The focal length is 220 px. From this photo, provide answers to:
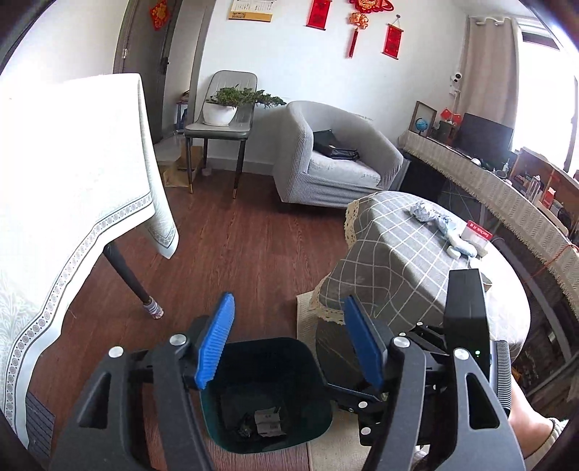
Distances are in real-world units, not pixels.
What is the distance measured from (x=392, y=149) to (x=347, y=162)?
30.4 centimetres

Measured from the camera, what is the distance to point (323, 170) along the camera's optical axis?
114.3cm

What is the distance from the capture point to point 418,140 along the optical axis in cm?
142.4

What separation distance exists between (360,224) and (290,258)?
2.124 feet

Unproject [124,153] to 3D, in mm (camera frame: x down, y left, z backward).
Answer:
(-149, 280, -285)

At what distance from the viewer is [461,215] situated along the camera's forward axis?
4.603ft

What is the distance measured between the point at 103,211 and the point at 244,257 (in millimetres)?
740

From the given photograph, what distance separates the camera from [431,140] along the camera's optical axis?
127.8cm

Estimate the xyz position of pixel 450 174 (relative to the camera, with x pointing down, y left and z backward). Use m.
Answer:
(-0.428, -1.061, -1.116)

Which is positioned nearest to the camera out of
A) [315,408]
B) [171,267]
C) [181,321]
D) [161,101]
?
[315,408]

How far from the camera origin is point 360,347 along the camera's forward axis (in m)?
0.091

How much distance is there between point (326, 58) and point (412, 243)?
163.1 cm

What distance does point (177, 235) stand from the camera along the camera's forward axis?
514mm

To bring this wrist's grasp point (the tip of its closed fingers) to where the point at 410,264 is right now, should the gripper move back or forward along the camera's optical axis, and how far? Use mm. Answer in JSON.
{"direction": "forward", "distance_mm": 161}

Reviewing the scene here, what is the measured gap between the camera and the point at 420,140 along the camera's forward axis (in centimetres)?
140.3

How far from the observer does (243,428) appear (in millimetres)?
419

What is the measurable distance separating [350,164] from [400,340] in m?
1.324

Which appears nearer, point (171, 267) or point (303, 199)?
point (171, 267)

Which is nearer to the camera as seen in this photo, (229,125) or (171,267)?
(171,267)

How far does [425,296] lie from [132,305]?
0.882m

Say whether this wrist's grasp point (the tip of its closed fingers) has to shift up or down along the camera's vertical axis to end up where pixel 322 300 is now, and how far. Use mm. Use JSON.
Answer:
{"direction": "down", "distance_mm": 88}

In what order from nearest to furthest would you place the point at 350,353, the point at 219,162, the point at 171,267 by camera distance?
the point at 350,353 → the point at 171,267 → the point at 219,162

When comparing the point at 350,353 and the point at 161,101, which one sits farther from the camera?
the point at 161,101

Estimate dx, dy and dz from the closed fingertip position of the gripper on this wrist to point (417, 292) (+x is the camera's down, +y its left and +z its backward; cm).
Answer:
(3.6, -17.6, -12.7)

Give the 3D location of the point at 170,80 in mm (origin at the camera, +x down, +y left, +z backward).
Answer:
(-1879, 1383, -1843)

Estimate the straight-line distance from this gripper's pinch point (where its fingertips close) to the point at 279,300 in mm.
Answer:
739

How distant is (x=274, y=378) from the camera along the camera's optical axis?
555 millimetres
